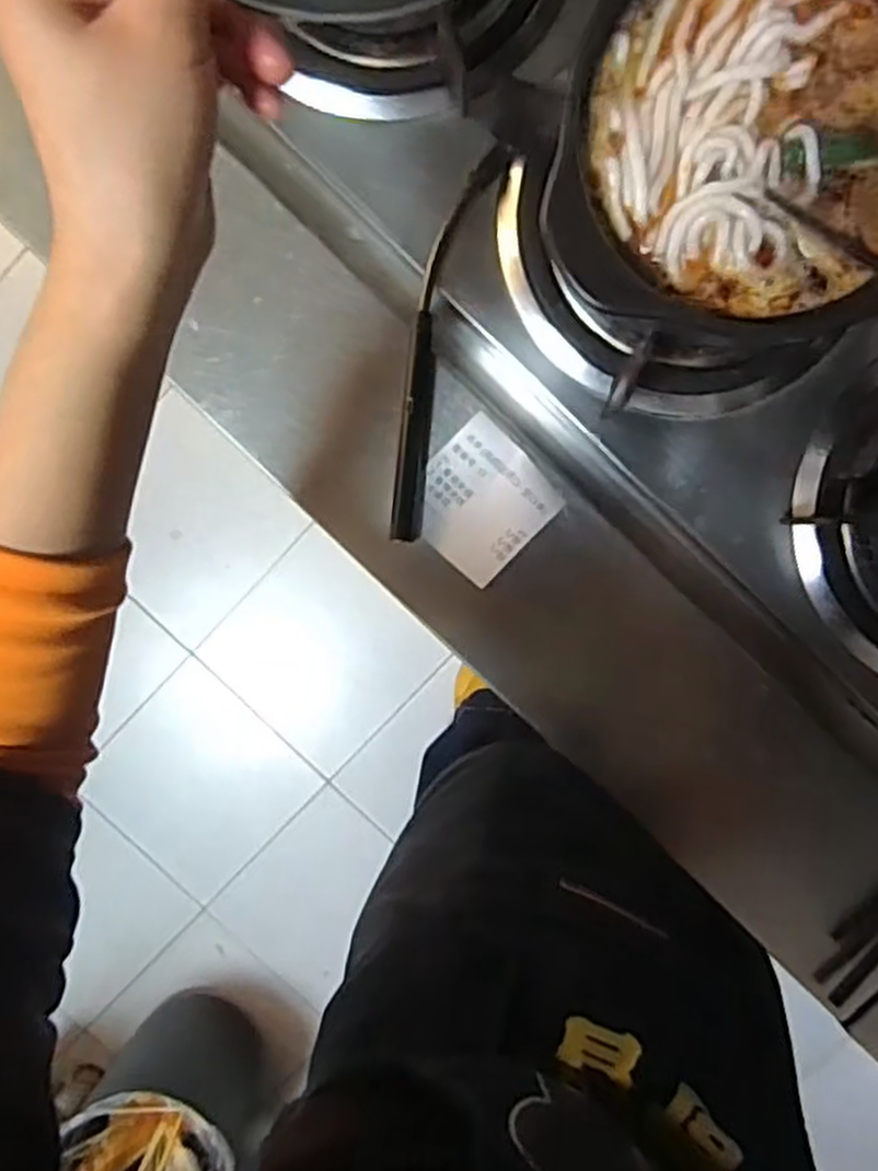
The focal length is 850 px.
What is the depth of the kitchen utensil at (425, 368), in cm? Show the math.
Edge pixels: (493, 147), (397, 542)
Real size ≈ 24.3 cm
Apparent size = √((493 − 397)² + (542 − 147)²) = 406 px
Depth = focal length × real size / apparent size = 850 × 24.3 / 406 = 50.9 cm
